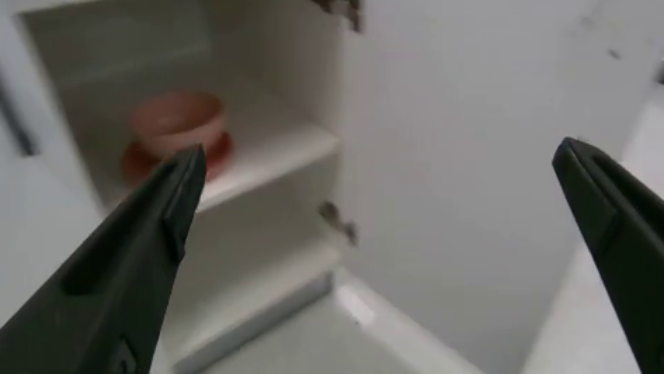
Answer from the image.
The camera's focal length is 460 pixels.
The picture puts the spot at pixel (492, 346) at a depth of 73.0 centimeters.
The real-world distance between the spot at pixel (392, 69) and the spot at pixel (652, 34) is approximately 30.5 centimeters.
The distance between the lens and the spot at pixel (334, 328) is 95.9 centimeters.
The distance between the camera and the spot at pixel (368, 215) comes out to 81.1 centimeters.
